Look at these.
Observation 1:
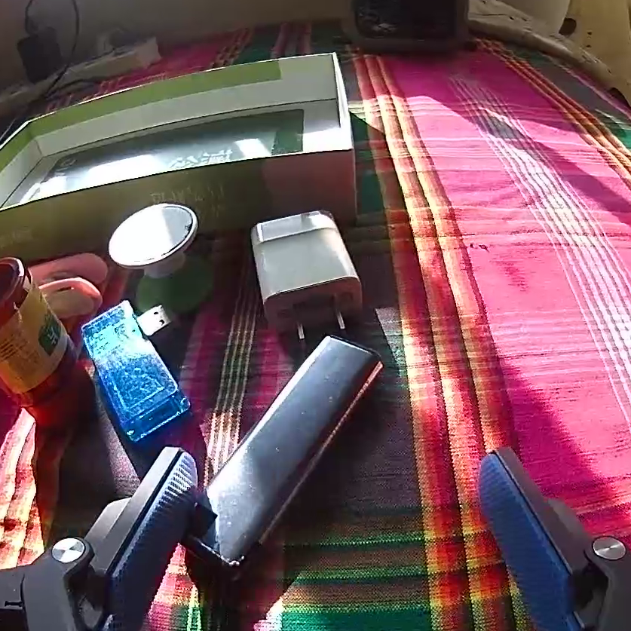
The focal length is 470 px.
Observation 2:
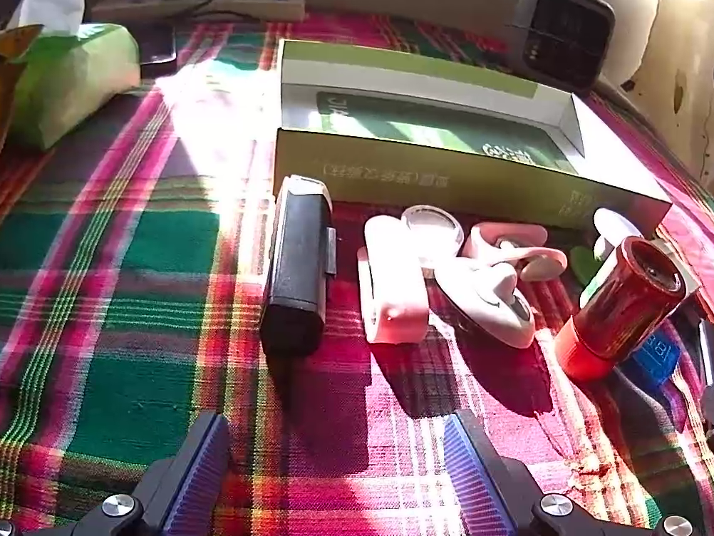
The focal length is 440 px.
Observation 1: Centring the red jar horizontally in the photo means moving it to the right.
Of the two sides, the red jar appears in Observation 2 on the right.
